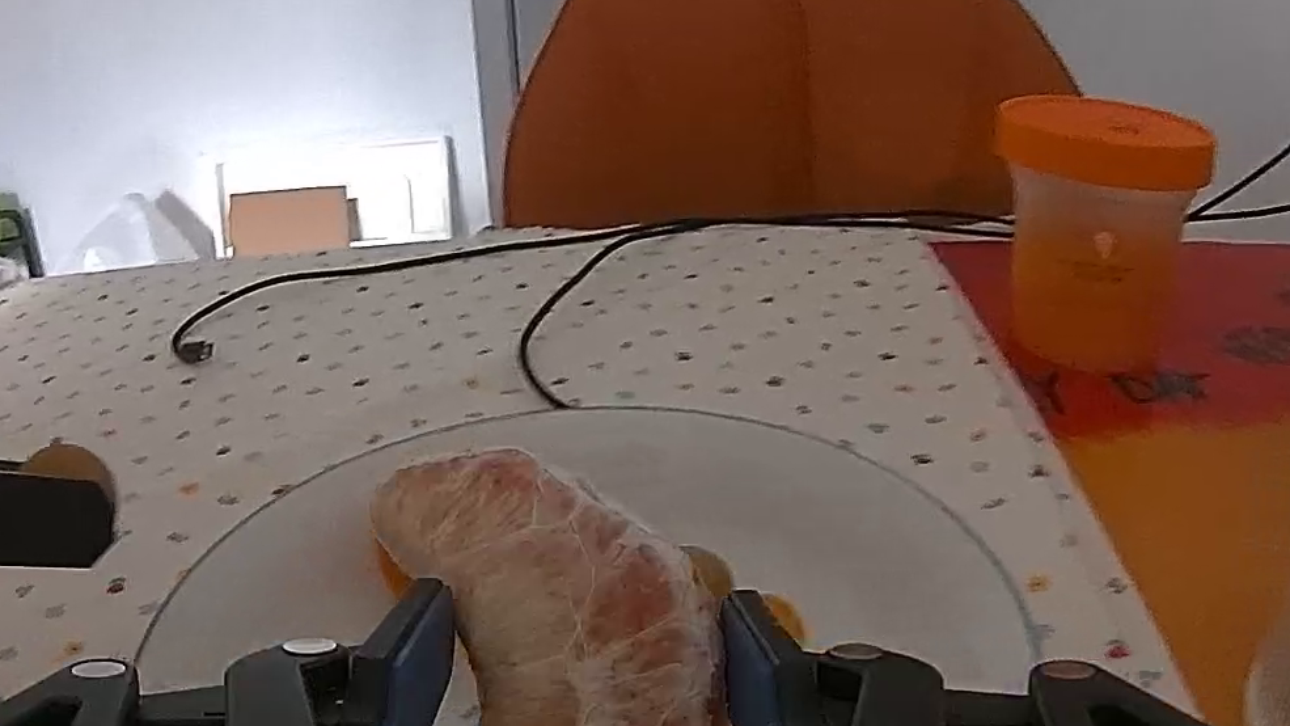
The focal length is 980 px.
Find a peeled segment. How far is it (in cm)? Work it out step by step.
Position in the image: (588, 620)
Opposite edges: (480, 698), (712, 596)
Size in pixels = √((712 − 480)² + (698 − 596)²) = 253 px
Real size ≈ 3.4 cm
Depth = focal length × real size / size in pixels = 980 × 3.4 / 253 = 13.2 cm
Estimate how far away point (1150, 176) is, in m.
0.340
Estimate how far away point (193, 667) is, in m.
0.212
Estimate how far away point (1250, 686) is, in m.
0.211
